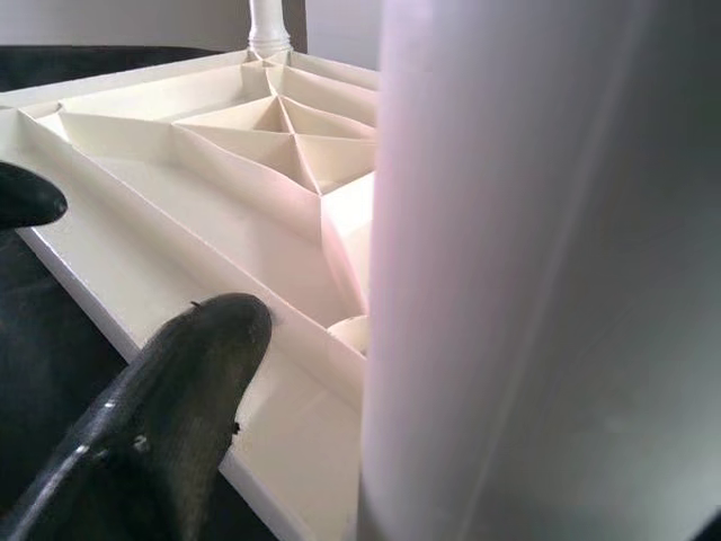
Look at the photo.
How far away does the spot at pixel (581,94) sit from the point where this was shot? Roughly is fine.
0.07 m
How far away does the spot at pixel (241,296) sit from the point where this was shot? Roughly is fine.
0.10 m
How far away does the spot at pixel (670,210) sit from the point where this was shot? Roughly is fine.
0.05 m
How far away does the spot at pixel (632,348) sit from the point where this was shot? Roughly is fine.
0.06 m
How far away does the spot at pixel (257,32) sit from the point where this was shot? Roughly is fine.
0.43 m
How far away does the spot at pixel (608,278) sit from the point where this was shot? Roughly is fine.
0.06 m
